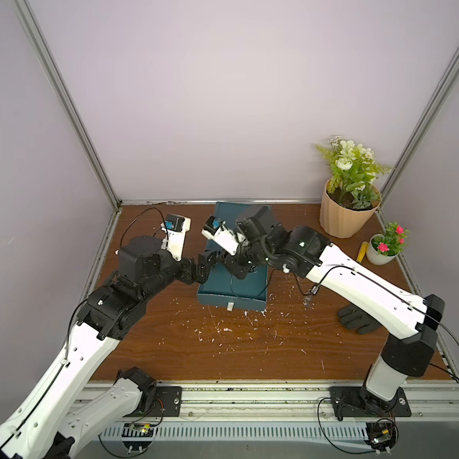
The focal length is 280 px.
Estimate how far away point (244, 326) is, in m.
0.886
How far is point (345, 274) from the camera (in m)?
0.455
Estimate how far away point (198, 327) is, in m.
0.887
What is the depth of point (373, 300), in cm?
44.3
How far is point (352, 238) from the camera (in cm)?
109.8
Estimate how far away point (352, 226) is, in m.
1.029
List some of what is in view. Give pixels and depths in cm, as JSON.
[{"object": "beige ribbed flower pot", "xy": [338, 221], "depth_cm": 101.6}, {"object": "green plant white flowers", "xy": [354, 168], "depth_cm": 91.4}, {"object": "black green work glove", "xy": [351, 313], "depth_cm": 89.4}, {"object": "small white pot pink flowers", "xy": [381, 250], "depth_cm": 93.2}]
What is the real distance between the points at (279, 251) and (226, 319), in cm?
49.5
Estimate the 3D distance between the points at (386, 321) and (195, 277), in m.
0.366
